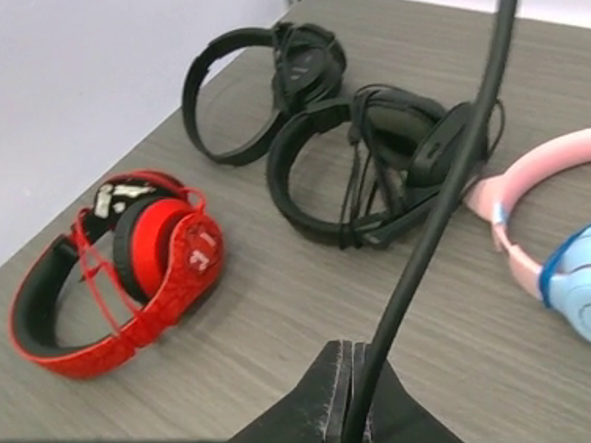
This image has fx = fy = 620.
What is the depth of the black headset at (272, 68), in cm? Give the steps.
Actual span ≈ 17.7 cm
Edge pixels: (189, 137), (323, 28)
Span in the image = √((323 − 189)² + (137 − 28)²) = 173 px
Depth = focal length × actual span / span in the image = 620 × 17.7 / 173 = 63.4 cm
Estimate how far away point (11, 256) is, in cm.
62.4
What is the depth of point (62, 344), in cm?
52.6
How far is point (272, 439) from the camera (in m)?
0.088
